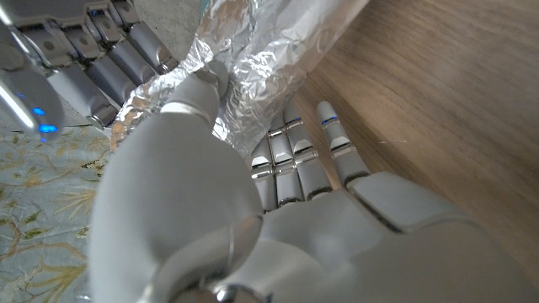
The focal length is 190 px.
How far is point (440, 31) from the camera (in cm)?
14.1
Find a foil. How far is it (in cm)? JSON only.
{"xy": [270, 37], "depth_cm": 10.5}
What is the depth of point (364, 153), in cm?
20.0
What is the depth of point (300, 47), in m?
0.103
